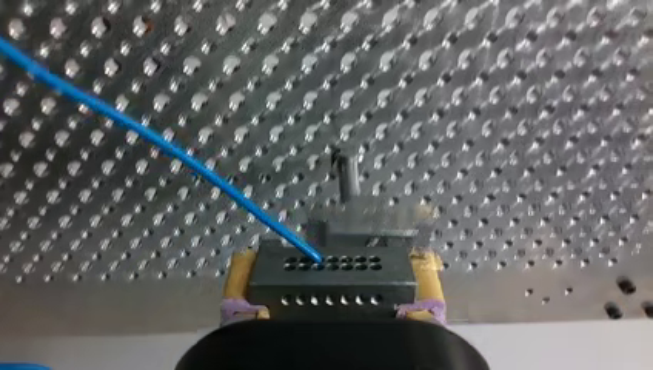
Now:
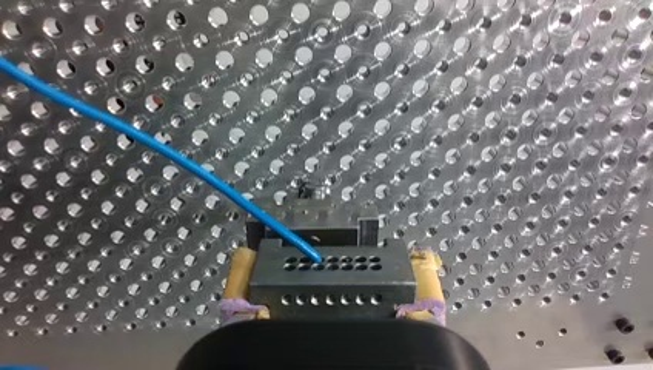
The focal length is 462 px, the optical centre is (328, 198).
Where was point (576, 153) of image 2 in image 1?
[611, 129]
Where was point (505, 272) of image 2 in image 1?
[524, 237]
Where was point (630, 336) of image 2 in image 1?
[631, 296]
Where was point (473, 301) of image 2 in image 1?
[489, 262]
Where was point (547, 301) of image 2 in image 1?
[559, 264]
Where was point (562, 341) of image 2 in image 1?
[567, 298]
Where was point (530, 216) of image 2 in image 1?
[555, 187]
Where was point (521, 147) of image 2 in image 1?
[557, 122]
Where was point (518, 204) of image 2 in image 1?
[545, 176]
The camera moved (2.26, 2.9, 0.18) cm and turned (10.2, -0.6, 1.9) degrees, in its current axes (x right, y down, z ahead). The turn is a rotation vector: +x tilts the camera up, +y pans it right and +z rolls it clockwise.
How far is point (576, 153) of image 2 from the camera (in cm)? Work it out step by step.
In image 1: (611, 129)
Lens distortion: small
With the camera's turn undone = (611, 129) rotated by (-10.2, 0.6, -1.9) degrees = (613, 202)
Shift in y = 202 - 153 = 49 px
Pixels from centre = 202 - 198 = 4 px
Depth = (focal length * move down - pixels from centre * move ahead) / shift = (462 * 2.9 - 4 * 0.18) / 49 = (1339.8 - 0.72) / 49 = 1339.08 / 49 = 27.3 cm
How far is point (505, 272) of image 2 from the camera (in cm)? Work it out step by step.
In image 1: (524, 237)
Lens distortion: small
With the camera's turn undone = (524, 237) rotated by (-10.2, 0.6, -1.9) degrees = (538, 315)
Shift in y = 315 - 272 = 43 px
Pixels from centre = 315 - 198 = 117 px
Depth = (focal length * move down - pixels from centre * move ahead) / shift = (462 * 2.9 - 117 * 0.18) / 43 = (1339.8 - 21.06) / 43 = 1318.74 / 43 = 30.7 cm
